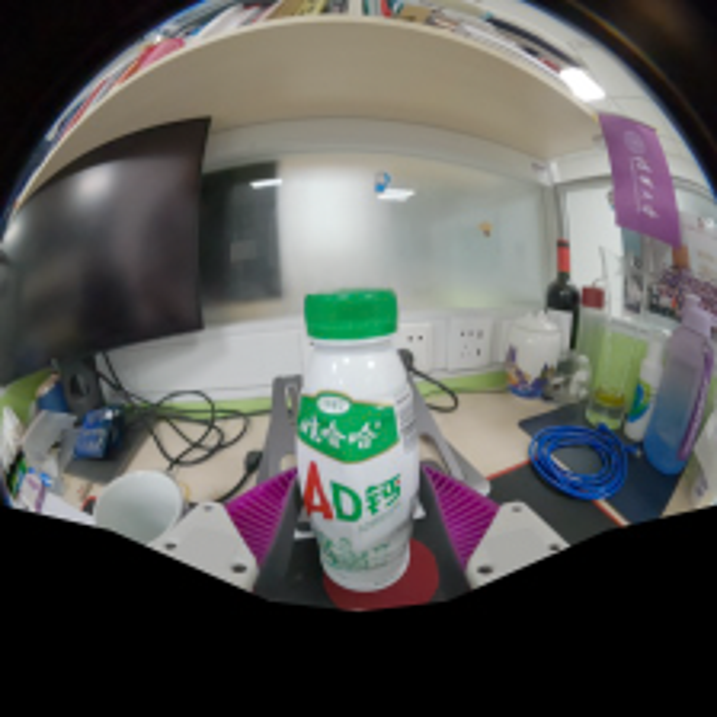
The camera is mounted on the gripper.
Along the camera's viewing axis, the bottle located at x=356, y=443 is 10.5 centimetres out.
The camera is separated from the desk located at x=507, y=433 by 33.3 centimetres.
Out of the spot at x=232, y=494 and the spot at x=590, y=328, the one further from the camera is the spot at x=590, y=328.
